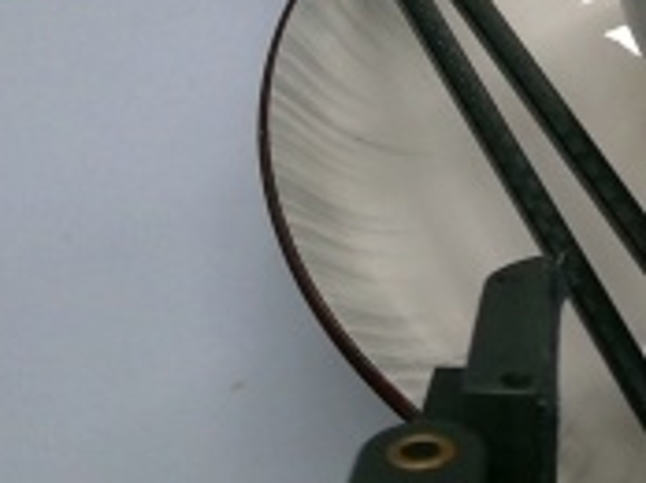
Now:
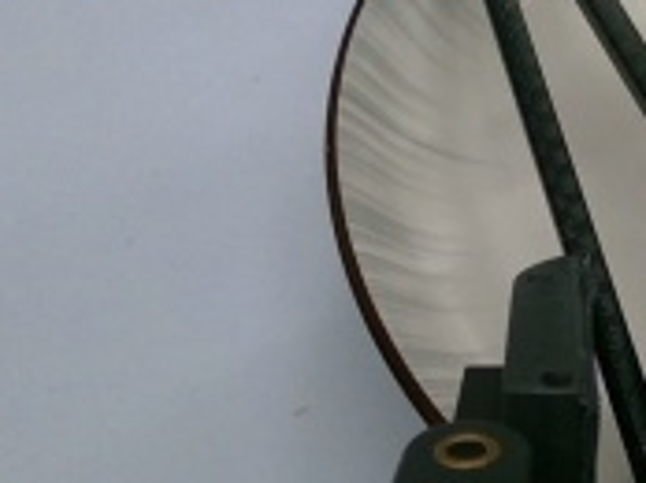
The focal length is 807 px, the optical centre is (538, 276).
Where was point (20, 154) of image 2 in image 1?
out of view
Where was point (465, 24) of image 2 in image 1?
[391, 28]
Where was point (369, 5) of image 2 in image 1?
[298, 8]
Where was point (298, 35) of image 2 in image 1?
[232, 46]
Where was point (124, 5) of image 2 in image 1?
[60, 20]
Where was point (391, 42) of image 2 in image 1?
[320, 42]
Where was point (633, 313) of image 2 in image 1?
hidden
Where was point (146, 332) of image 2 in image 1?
[86, 320]
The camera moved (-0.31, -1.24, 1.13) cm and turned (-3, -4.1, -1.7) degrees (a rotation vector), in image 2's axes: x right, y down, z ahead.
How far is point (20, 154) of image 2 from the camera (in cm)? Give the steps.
Same point in image 1: out of view, so can't triangulate
Depth ≈ 17.0 cm
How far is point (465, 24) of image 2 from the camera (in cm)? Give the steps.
Same point in image 1: (391, 28)
Lens distortion: small
Without the rotation = (391, 28) rotated by (3, 4.1, 1.7) degrees = (456, -20)
Shift in y = -20 - 24 = -44 px
Pixels from centre = -20 - 276 = -296 px
Depth = (focal length · move down - pixels from centre · move ahead) / shift = (807 · (-1.24) - (-296) · 1.13) / (-44) = (-1000.68 - (-334.48)) / (-44) = -666.2 / (-44) = 15.1 cm
